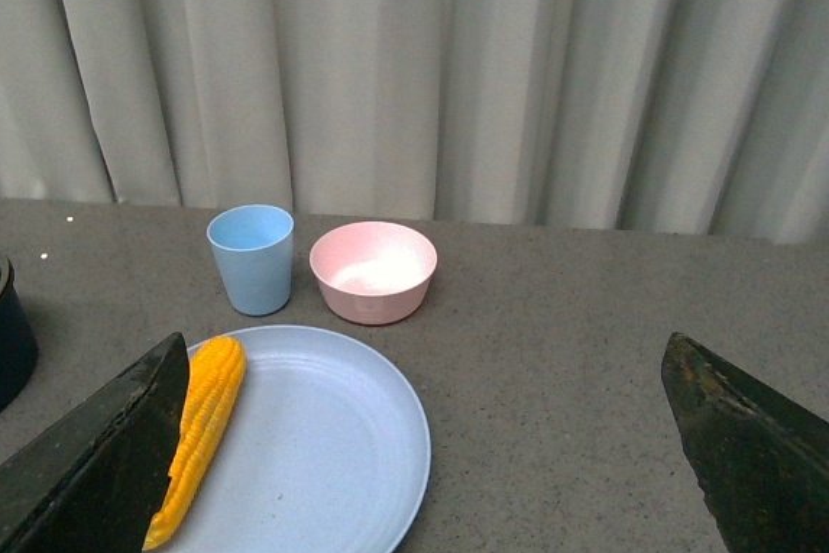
Question: To close up the space between the gripper and the plate near (319, 471), which way should the gripper move sideways?
Answer: Left

Question: The corn near (219, 364): move left or right to align with the gripper?
Answer: Right

Question: In this photo, which way must the corn near (219, 364) travel vertically to reach the plate near (319, 471): up or down?
Answer: Down

